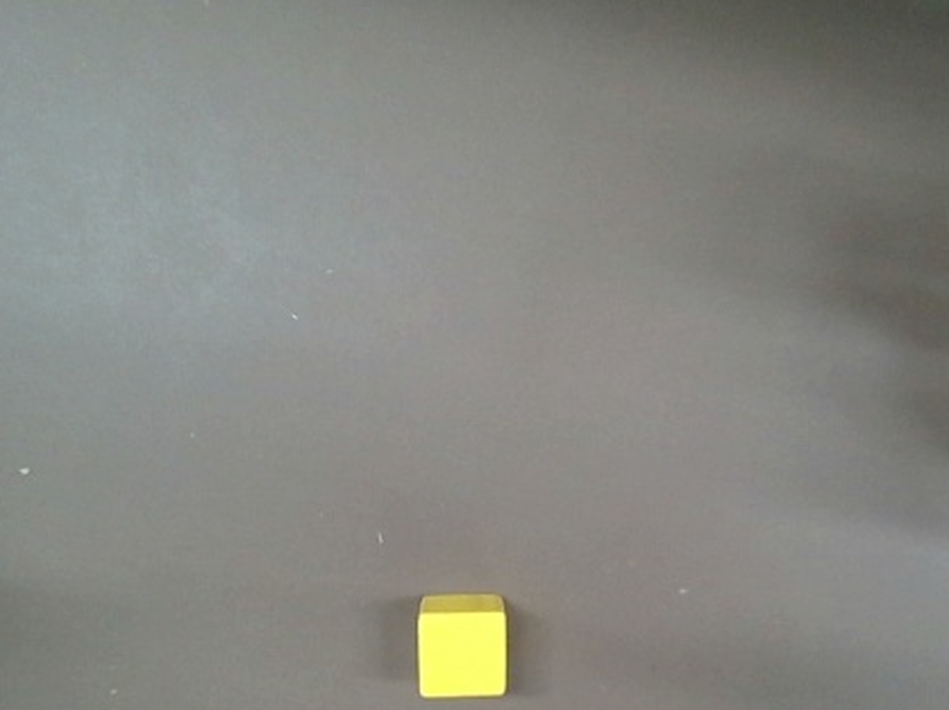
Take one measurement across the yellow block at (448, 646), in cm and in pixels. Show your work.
True size ≈ 5.0 cm
Edges: (418, 646), (505, 646)
Size in pixels = 505 - 418 = 87 px
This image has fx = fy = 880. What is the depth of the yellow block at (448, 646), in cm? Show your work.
Depth = focal length × true size / size in pixels = 880 × 5.0 / 87 = 50.6 cm
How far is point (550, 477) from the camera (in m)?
0.542
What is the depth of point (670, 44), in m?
0.516
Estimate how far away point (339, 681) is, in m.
0.553
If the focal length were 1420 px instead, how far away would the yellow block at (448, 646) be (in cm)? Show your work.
Depth = focal length × true size / size in pixels = 1420 × 5.0 / 87 = 81.6 cm
